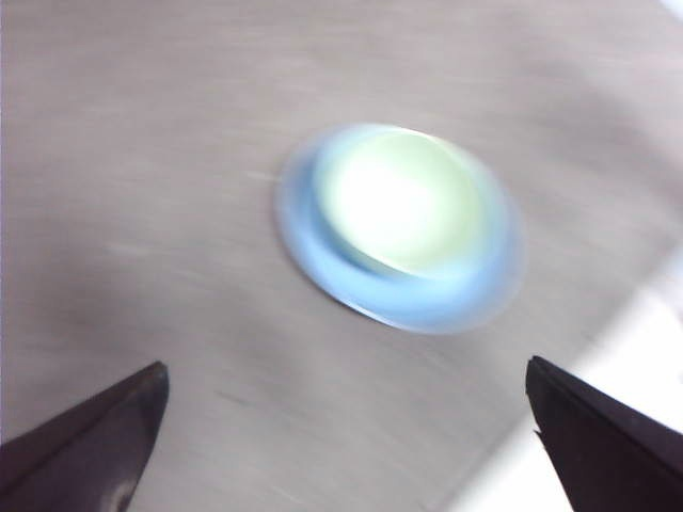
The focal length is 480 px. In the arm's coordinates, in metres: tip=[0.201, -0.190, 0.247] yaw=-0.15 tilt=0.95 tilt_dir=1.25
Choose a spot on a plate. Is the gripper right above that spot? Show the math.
Plate: pixel (320, 245)
Going straight down, the gripper lands at: (267, 491)
Gap right in the image ≈ 0.025 m
Gap up in the image ≈ 0.180 m
Image right, in the arm's axes = (cos(yaw), sin(yaw)) = (cos(-0.15), sin(-0.15)) = (0.989, -0.149)
Image up, in the arm's axes = (-sin(yaw), cos(yaw)) = (0.149, 0.989)
Move = gap right * image right + gap up * image up = 0.025 * (0.989, -0.149) + 0.180 * (0.149, 0.989) = (0.052, 0.174) m
Goal = tip + move = (0.201, -0.190) + (0.052, 0.174) = (0.253, -0.016) m
Distance to move = sqrt(0.052^2 + 0.174^2) = 0.182 m
Lined up (within 0.02 m)? 0.182 >= 0.02, so no
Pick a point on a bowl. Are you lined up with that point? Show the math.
Bowl: pixel (404, 198)
Going straight down, the gripper lands at: (267, 491)
Gap right in the image ≈ 0.093 m
Gap up in the image ≈ 0.225 m
Image right, in the arm's axes = (cos(yaw), sin(yaw)) = (cos(-0.15), sin(-0.15)) = (0.989, -0.149)
Image up, in the arm's axes = (-sin(yaw), cos(yaw)) = (0.149, 0.989)
Move = gap right * image right + gap up * image up = 0.093 * (0.989, -0.149) + 0.225 * (0.149, 0.989) = (0.126, 0.209) m
Goal = tip + move = (0.201, -0.190) + (0.126, 0.209) = (0.327, 0.019) m
Distance to move = sqrt(0.126^2 + 0.209^2) = 0.244 m
Lined up (within 0.02 m)? 0.244 >= 0.02, so no
